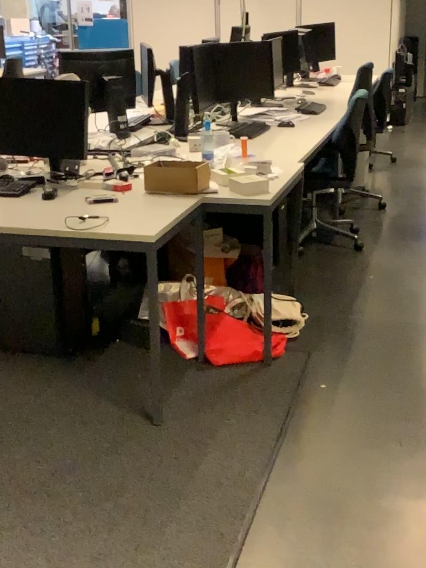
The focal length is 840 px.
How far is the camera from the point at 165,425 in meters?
3.14

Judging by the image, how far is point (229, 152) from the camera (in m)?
4.12

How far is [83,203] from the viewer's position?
330cm

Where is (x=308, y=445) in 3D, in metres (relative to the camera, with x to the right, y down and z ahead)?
(0.34, 0.56, 2.97)

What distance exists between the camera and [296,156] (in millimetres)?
4286

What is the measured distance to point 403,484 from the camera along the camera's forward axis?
8.88ft

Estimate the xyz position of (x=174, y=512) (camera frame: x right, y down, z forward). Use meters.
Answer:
(-0.12, 0.69, 2.62)

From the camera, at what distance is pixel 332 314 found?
4162mm

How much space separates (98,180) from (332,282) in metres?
1.53

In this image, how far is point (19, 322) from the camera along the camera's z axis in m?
3.75

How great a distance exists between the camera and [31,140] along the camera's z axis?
3.79m

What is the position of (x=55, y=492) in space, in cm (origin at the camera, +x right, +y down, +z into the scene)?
(-50, 66, 274)

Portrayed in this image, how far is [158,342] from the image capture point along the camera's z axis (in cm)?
387
